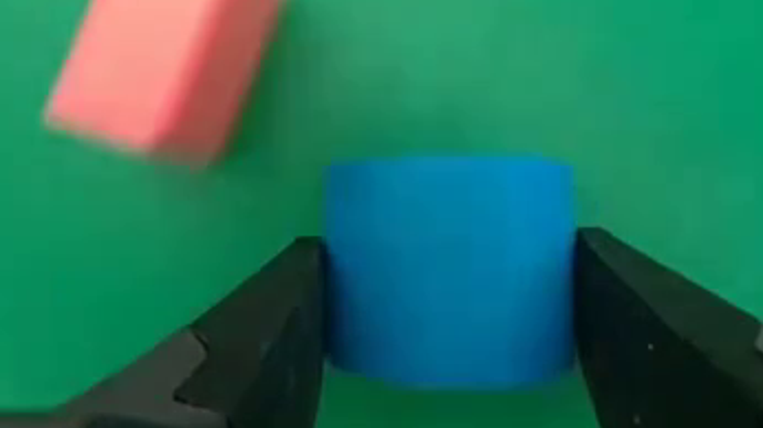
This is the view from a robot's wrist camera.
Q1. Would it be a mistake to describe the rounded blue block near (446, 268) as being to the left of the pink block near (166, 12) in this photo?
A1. Yes.

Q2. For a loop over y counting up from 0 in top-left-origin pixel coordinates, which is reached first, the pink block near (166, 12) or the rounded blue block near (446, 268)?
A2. The pink block.

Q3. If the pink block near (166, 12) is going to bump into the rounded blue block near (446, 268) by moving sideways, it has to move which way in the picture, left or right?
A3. Right.

